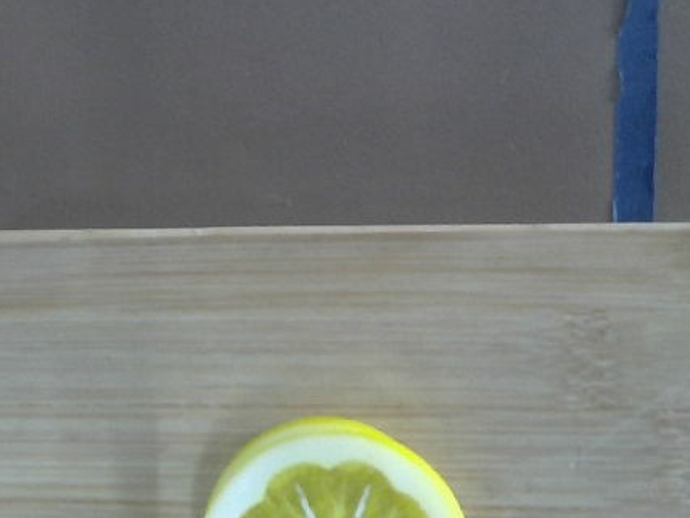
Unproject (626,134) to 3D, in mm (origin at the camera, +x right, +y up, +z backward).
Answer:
(70, 31, -189)

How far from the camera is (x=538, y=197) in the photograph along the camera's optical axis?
0.623 ft

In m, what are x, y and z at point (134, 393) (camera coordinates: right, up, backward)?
(-0.050, -0.032, -0.177)

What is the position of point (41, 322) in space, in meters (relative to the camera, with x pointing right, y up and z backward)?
(-0.074, -0.015, -0.178)

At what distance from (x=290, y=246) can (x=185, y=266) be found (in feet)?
0.084

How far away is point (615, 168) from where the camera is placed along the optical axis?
0.619 ft

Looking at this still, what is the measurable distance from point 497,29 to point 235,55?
0.224 feet

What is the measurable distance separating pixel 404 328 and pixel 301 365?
2.6 cm

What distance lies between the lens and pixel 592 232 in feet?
0.568

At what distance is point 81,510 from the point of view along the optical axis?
0.581ft

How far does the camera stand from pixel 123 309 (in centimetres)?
17.7

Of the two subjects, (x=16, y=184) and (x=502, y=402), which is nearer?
(x=502, y=402)

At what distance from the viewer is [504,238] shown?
0.571 feet

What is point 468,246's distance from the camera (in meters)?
0.174

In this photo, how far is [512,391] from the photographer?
0.173 metres

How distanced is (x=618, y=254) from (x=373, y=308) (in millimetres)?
57

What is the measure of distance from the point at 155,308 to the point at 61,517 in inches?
2.14

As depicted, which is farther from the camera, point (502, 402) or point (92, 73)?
point (92, 73)

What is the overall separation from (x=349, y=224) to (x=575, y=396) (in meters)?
0.068

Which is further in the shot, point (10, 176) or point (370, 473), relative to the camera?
point (10, 176)

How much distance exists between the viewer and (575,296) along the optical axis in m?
0.173
